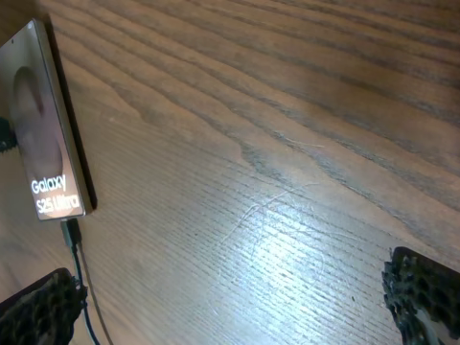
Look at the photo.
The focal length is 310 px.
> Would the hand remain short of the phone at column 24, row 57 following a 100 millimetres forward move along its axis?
Yes
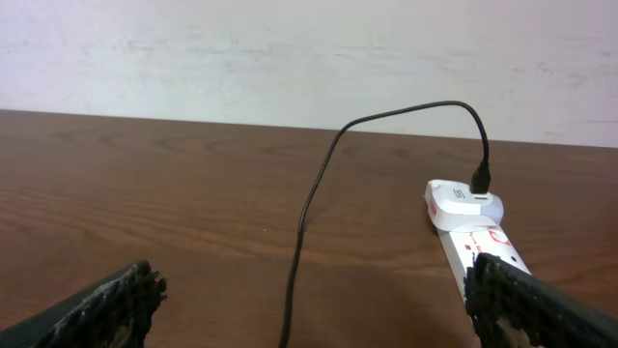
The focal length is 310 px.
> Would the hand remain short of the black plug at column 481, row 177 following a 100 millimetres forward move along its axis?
Yes
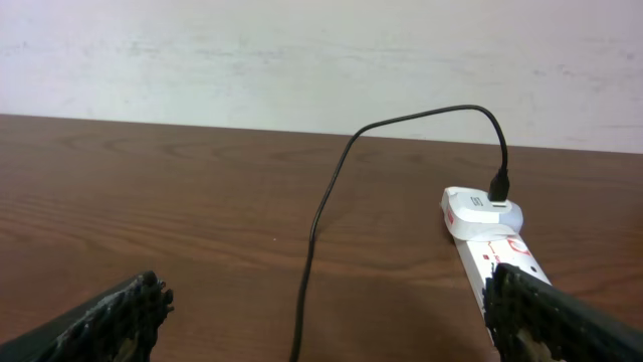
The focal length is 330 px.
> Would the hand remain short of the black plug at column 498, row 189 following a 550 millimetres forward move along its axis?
No
